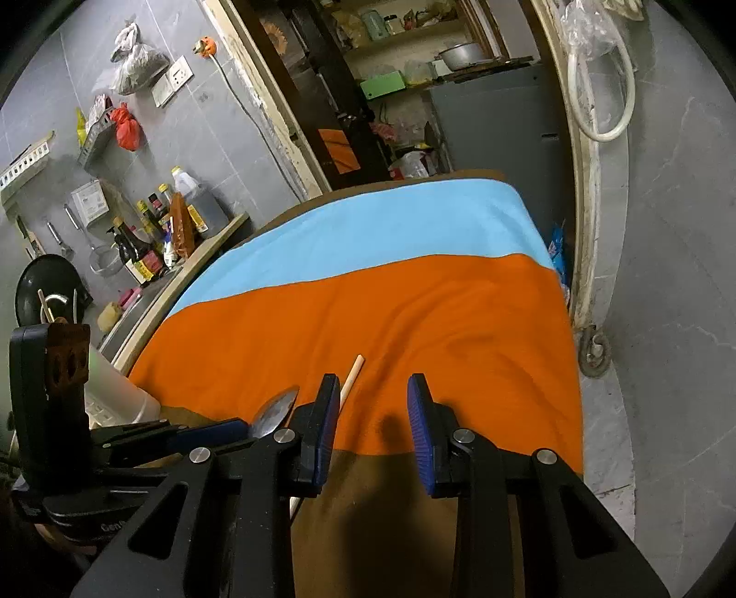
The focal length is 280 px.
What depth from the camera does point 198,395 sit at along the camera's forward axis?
0.220 meters

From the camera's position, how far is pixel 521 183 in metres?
0.871

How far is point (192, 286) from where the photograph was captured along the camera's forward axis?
41.5 centimetres

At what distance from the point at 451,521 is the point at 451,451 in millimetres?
54

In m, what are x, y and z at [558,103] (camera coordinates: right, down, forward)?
(0.469, -0.517, 0.442)

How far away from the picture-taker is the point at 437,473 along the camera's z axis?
0.216 ft

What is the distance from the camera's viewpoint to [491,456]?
6.6 cm

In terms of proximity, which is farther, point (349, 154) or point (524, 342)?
point (349, 154)

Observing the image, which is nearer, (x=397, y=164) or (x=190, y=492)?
(x=190, y=492)

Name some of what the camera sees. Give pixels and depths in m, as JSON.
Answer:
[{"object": "chopstick", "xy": [352, 375], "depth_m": 0.174}]

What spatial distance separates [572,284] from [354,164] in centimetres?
115.9

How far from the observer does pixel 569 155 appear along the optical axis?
1.706ft

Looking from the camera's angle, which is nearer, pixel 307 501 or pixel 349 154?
pixel 307 501

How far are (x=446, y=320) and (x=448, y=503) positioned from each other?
0.113 m

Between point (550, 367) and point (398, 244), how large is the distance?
17.0cm

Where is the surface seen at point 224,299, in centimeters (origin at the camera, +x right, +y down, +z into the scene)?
(-18.1, -1.3, 31.8)

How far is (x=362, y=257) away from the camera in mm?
261

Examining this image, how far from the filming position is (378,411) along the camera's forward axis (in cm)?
15.4
